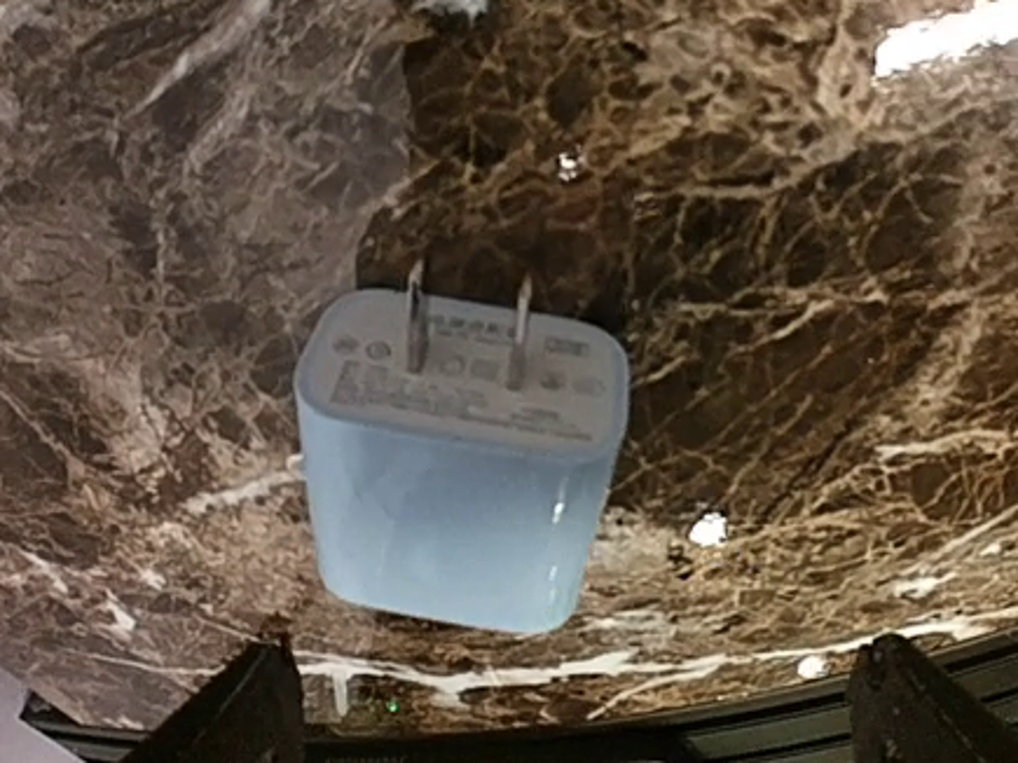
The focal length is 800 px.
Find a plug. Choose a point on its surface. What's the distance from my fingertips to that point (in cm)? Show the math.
Where the fingertips would meet: at (586, 690), depth ~ 9.2 cm
Plug: at (464, 424), depth ~ 9.3 cm
Ahead = object depth - fingertip depth = 9.3 - 9.2 = 0.1 cm
Right of the fingertips ~ -1.4 cm
Down from the fingertips ~ -3.5 cm
Total distance = sqrt(ahead**2 + right**2 + down**2) = sqrt(0.1**2 + (-1.4)**2 + (-3.5)**2) = 3.8 cm
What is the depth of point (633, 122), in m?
0.095
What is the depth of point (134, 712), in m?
0.240
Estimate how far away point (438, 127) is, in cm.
9.8
